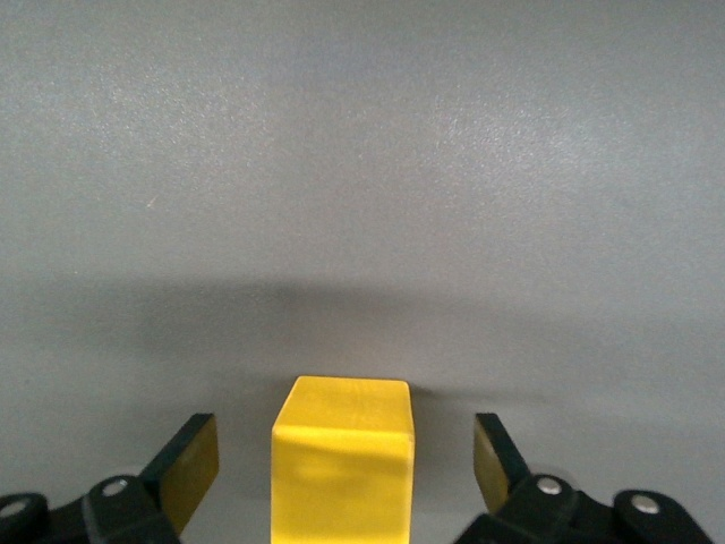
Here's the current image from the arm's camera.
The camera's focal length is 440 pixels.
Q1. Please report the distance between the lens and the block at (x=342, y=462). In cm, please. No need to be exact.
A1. 14

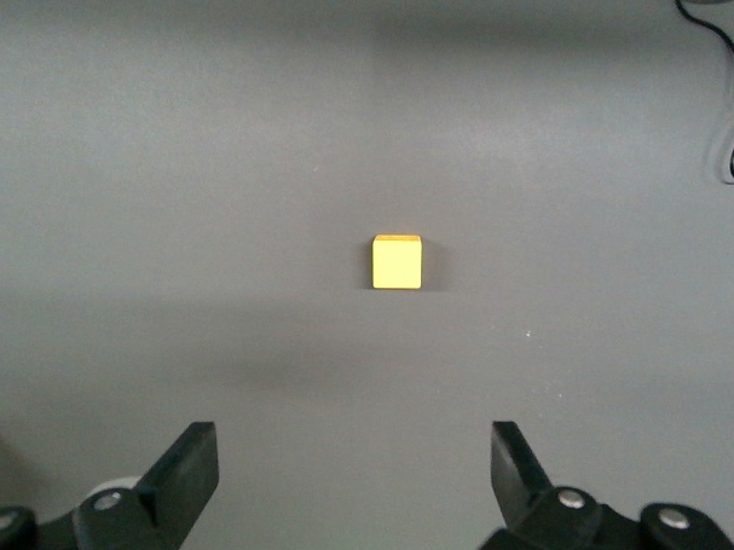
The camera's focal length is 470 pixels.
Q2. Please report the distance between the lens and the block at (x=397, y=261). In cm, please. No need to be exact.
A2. 49

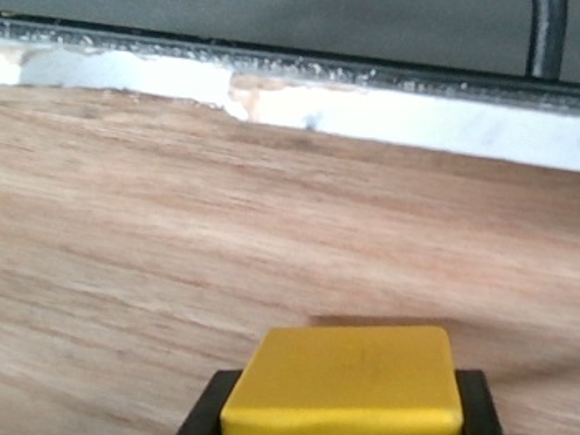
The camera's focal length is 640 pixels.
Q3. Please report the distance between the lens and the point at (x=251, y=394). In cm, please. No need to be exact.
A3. 13

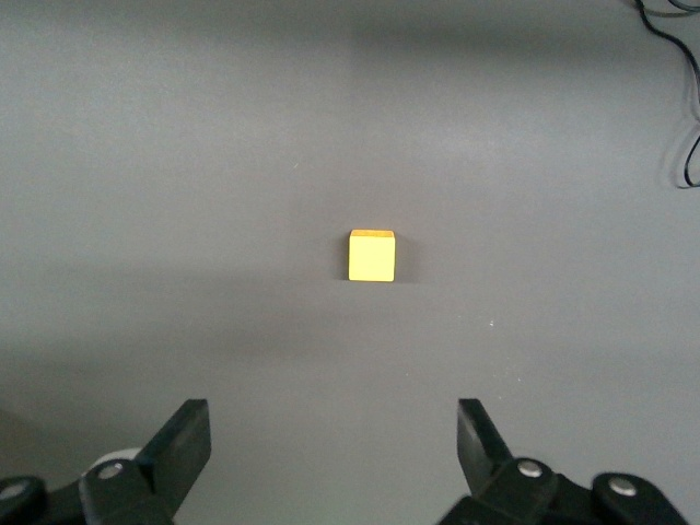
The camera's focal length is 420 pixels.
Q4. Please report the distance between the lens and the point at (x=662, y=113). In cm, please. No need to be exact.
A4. 48

